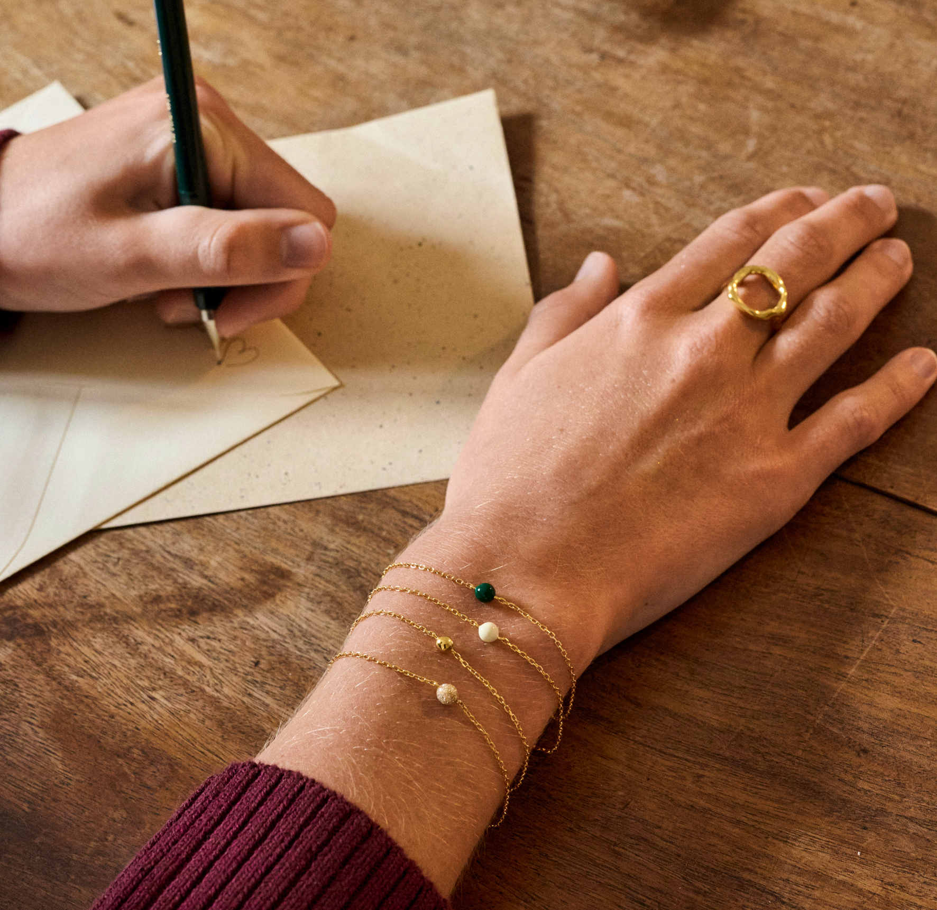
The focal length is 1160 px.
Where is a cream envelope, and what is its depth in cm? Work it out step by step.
Pixel: (389, 312)
Endpoints: (295, 499), (494, 94)
Apparent size = √((494 − 295)² + (499 − 94)²) = 451 px
Physical size ≈ 15.0 cm
Distance from the camera = focal length × physical size ÷ apparent size = 1160 × 15.0 ÷ 451 = 38.6 cm
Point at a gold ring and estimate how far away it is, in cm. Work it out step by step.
Pixel: (774, 285)
Endpoints: (732, 278), (786, 306)
Apparent size = √((786 − 732)² + (306 − 278)²) = 61 px
Physical size ≈ 1.9 cm
Distance from the camera = focal length × physical size ÷ apparent size = 1160 × 1.9 ÷ 61 = 36.1 cm
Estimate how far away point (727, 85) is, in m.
0.422
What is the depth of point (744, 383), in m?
0.346
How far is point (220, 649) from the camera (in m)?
0.323
